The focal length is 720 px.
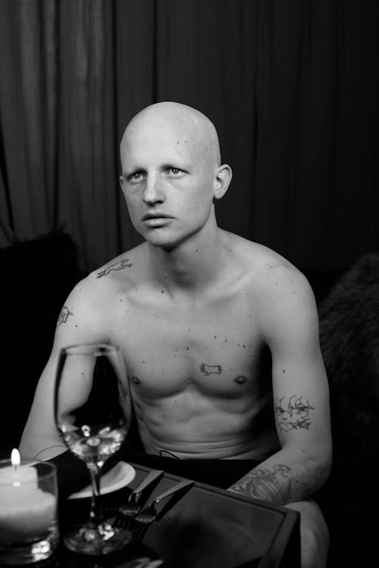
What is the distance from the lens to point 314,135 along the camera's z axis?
10.6 feet

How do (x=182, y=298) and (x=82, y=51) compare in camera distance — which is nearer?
(x=182, y=298)

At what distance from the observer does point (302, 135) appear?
3203mm

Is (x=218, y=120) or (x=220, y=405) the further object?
(x=218, y=120)

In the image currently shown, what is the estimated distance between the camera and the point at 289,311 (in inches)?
64.7

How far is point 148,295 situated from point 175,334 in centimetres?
13

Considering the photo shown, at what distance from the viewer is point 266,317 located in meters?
1.68

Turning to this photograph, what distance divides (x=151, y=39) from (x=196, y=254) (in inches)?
59.4

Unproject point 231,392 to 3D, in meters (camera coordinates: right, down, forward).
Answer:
(0.10, 0.26, 1.76)

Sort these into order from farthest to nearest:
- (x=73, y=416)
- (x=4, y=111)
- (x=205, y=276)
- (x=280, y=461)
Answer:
(x=4, y=111), (x=205, y=276), (x=280, y=461), (x=73, y=416)

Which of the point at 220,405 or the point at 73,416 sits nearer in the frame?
the point at 73,416

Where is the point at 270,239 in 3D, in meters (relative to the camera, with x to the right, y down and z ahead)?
(0.36, -0.20, 3.19)

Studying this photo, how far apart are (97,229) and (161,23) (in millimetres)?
881

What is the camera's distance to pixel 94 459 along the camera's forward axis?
90cm

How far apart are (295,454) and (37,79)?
1.87 metres

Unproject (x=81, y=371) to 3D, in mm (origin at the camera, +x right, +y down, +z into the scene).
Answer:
(-130, 105, 872)

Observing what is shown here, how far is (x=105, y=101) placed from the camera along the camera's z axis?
2.87 m

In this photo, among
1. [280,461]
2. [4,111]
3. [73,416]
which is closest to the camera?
[73,416]

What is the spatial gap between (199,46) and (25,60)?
724 mm

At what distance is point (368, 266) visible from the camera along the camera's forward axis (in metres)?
2.08

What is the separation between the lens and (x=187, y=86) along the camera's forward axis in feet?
9.80

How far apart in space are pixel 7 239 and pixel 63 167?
363mm

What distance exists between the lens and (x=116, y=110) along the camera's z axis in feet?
9.52
